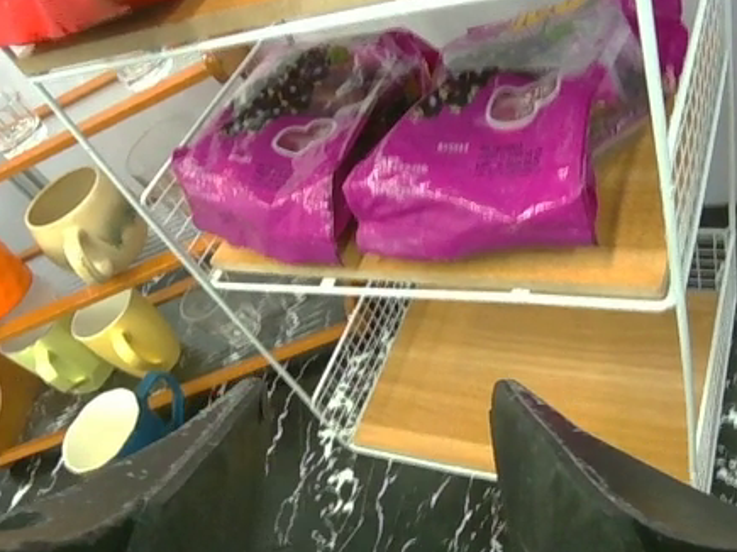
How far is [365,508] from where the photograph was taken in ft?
1.848

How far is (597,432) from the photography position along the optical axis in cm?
50.7

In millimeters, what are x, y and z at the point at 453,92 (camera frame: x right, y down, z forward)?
(41, -90, 328)

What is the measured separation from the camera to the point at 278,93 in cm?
40.9

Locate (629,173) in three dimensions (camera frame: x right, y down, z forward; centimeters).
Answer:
(13.3, -5.2, 33.6)

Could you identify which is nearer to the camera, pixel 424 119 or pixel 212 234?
pixel 424 119

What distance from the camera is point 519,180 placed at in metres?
0.288

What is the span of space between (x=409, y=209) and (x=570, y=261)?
0.266 ft

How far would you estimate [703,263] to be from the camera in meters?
0.576

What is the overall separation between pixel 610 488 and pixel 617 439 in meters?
0.457

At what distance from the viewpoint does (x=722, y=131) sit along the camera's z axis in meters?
0.557

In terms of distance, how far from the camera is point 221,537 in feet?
0.343

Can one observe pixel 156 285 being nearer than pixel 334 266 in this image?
No

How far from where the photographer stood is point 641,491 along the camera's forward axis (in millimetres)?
80

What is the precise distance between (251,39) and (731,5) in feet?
1.301

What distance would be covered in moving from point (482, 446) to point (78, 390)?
0.493m

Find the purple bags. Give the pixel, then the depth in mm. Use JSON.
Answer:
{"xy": [493, 161], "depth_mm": 298}

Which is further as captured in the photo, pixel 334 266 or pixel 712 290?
pixel 712 290
